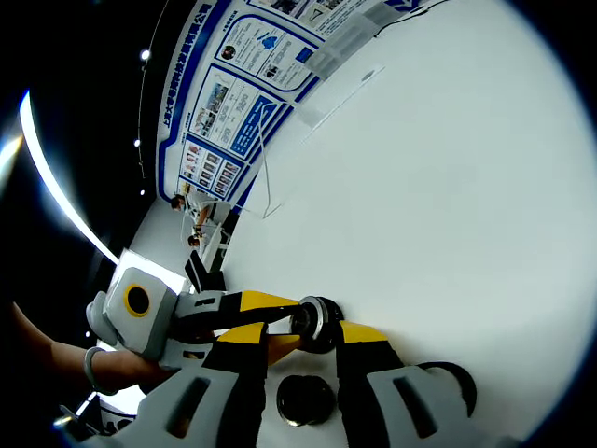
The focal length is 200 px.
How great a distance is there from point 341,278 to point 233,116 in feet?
8.482

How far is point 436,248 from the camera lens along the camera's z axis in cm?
9.2

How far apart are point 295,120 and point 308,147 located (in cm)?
48.6

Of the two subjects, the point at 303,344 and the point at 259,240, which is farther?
the point at 259,240

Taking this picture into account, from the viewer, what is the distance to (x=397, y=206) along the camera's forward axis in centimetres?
13.1

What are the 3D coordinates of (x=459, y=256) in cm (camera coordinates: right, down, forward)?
(8.1, 1.3, 7.7)

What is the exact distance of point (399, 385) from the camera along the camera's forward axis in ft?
0.160

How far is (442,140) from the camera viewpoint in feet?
0.364

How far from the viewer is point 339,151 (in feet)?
0.846

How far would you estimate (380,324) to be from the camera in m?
0.101

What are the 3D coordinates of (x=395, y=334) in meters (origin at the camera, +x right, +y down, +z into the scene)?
(0.051, 0.057, 0.089)

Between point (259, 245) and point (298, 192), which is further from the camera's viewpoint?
point (259, 245)

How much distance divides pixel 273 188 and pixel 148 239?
460.8cm

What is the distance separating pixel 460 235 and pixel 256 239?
37.8 centimetres

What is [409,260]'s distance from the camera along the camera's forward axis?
0.105 metres

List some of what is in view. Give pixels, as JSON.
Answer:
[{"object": "loose ring", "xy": [452, 383]}]

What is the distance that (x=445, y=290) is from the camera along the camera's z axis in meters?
0.077

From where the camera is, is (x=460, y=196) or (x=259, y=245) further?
(x=259, y=245)
